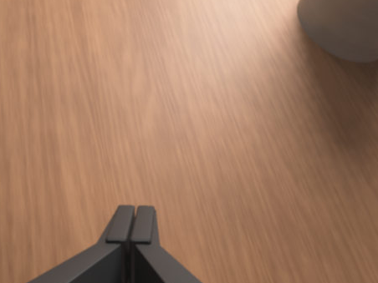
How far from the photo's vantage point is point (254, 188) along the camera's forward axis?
0.590 feet

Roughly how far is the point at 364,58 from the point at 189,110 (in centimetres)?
14.0

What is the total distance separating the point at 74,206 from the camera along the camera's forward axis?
152 mm

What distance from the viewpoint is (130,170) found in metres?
0.17

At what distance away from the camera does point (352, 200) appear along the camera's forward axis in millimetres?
192

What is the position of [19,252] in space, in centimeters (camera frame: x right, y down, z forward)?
(-7.5, 4.9, 13.7)

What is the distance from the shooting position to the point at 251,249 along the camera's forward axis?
165 mm

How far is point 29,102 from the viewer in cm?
16.8

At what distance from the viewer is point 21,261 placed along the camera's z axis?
0.14 m

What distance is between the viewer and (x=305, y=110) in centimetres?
21.2

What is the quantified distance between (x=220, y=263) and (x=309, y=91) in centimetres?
12.8

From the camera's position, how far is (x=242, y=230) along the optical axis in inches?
6.60

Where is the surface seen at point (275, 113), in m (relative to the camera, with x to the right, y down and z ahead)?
(0.053, -0.018, 0.206)

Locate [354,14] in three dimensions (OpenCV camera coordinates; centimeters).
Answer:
(10.4, -8.1, 21.4)
